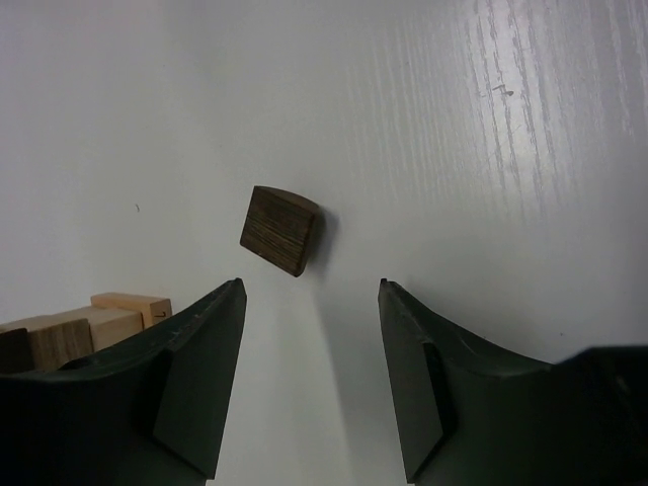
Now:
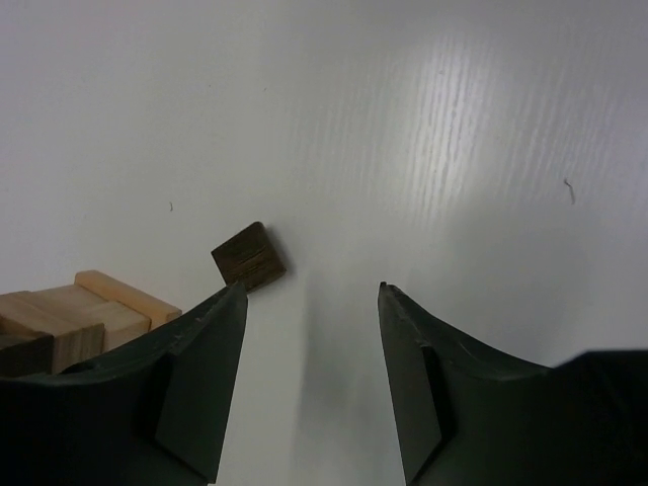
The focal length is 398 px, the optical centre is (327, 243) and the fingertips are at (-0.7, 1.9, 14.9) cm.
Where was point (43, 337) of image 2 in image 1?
[12, 331]
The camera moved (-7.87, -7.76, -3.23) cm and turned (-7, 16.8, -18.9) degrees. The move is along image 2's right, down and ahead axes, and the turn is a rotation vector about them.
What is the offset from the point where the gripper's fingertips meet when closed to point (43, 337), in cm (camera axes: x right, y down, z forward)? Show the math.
Match in image 1: (12, 331)
Lens distortion: small
Corrected for the turn = (12, 331) rotated by (7, -16.8, 18.9) degrees = (-250, 136)
Parallax in x = -250 - 43 = -293 px
Pixels from centre = -250 - 327 = -577 px
Depth = (focal length · move right - pixels from centre · move ahead) / parallax = (398 · (-7.87) - (-577) · (-3.23)) / (-293) = (-3132.26 - 1863.71) / (-293) = -4995.97 / (-293) = 17.1 cm
Right of the camera ≈ -12.4 cm
Down from the camera ≈ 4.1 cm
Offset = (right, down, depth) - fingertips = (-12.4, 4.1, 17.1) - (-0.7, 1.9, 14.9) = (-11.7, 2.2, 2.2) cm
Between the fingers? no
